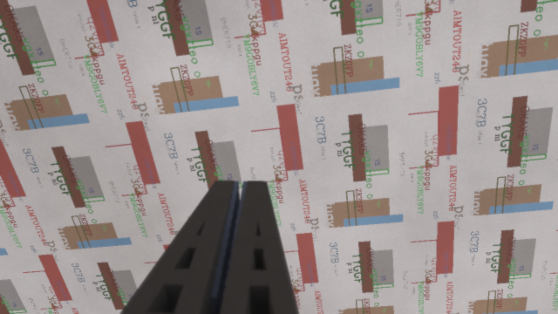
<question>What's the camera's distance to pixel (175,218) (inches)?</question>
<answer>8.1in</answer>
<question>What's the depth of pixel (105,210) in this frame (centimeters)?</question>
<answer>20.5cm</answer>
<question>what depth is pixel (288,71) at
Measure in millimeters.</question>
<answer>173mm</answer>
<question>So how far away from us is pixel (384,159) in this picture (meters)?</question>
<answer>0.187m</answer>
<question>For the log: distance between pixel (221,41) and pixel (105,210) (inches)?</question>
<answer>3.6in</answer>
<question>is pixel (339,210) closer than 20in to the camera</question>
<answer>yes</answer>
